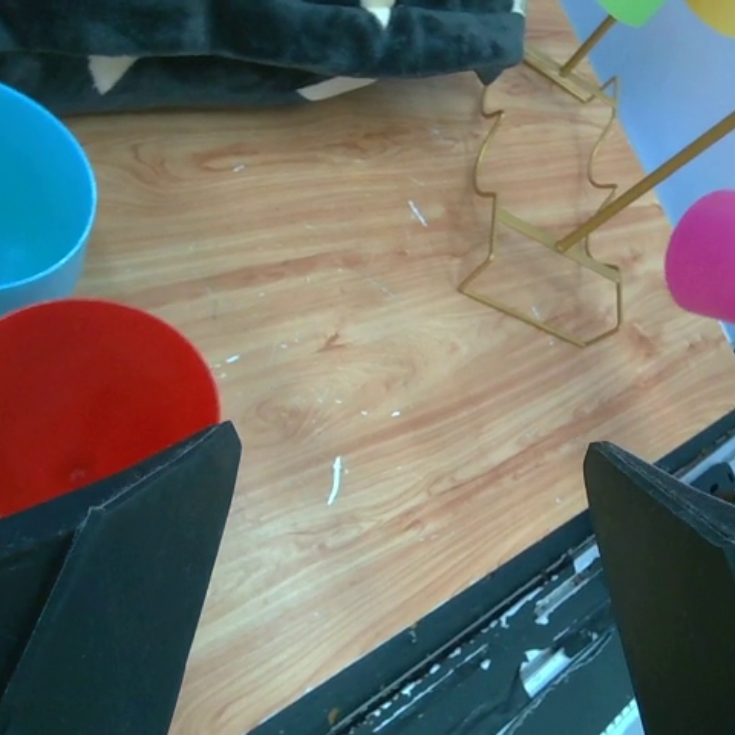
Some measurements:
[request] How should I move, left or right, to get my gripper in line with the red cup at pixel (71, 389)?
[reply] left
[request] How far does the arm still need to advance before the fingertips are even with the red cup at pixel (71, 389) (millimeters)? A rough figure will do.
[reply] 67
